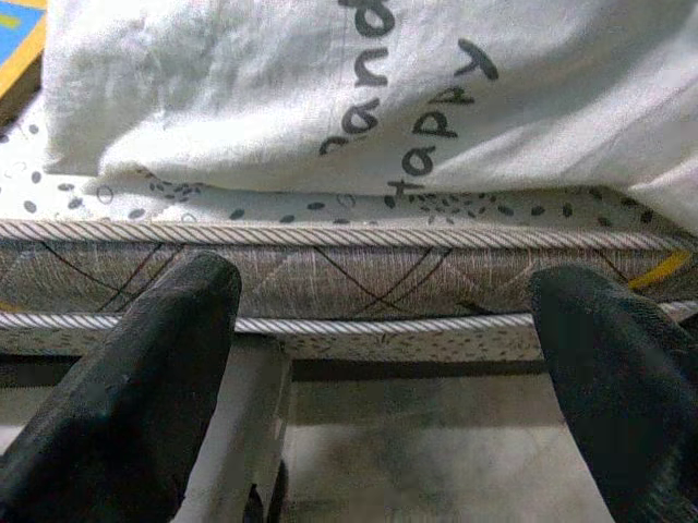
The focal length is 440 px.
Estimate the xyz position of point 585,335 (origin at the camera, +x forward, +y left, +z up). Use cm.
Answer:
(7.9, -4.2, -1.4)

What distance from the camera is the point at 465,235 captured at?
0.234 m

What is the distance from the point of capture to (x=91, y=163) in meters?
0.225

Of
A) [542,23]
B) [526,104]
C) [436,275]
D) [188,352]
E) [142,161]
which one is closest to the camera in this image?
[188,352]

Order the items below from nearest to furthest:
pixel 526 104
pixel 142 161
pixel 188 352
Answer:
1. pixel 188 352
2. pixel 526 104
3. pixel 142 161

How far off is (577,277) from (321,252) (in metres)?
0.162

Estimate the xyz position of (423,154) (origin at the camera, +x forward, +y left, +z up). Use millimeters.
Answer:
(208, -35, 49)

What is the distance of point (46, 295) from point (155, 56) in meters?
0.158

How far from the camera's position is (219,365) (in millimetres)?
87

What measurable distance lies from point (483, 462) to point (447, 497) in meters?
0.065

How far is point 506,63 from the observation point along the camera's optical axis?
0.548 ft

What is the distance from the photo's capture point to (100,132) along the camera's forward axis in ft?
0.703

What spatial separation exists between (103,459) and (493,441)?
2.042 feet

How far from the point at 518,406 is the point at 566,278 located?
0.590 meters

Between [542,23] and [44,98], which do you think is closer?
[542,23]

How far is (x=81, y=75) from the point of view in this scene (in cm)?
19.6

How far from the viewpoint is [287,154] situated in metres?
0.198

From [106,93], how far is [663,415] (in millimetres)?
229

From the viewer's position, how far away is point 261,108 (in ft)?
0.627

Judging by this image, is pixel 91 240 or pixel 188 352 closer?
pixel 188 352

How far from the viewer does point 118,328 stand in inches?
2.67

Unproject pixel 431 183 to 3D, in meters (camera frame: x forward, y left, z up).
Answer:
(0.216, -0.040, 0.036)

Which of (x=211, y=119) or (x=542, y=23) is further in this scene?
(x=211, y=119)
